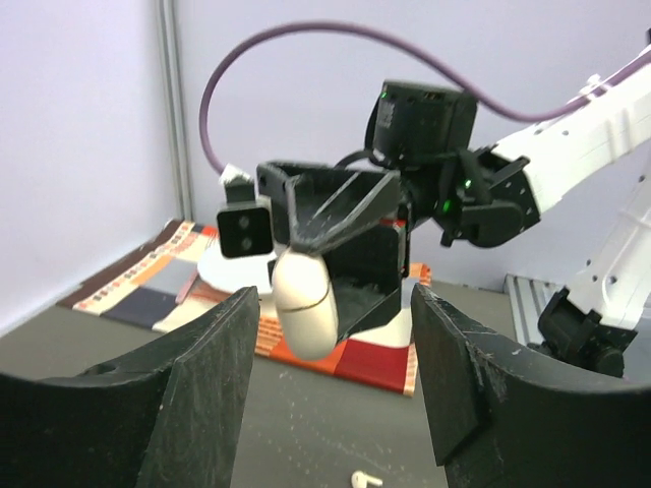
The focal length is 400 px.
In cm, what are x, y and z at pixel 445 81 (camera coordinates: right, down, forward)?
(19.6, -27.9, 67.6)

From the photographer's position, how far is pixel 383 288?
240mm

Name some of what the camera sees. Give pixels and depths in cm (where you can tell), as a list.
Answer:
- case [303, 305]: 15.2 cm
- earbud [364, 478]

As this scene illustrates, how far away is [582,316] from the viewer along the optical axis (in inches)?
17.33

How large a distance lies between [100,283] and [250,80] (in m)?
0.464

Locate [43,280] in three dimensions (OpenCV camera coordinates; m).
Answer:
(-0.459, 0.057, 0.627)

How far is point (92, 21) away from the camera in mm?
617

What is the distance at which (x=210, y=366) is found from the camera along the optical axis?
9.4 cm

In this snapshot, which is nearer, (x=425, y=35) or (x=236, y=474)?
(x=236, y=474)

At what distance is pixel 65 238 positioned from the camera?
2.137 feet

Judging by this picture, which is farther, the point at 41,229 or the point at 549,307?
the point at 41,229

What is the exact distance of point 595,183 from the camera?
0.685 meters

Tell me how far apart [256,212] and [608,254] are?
373 millimetres

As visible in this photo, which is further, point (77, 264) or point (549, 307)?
point (77, 264)

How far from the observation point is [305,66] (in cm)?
73.1

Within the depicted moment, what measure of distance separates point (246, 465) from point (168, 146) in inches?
26.71

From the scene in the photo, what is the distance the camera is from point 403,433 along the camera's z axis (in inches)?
18.05

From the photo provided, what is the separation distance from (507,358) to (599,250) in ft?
1.433
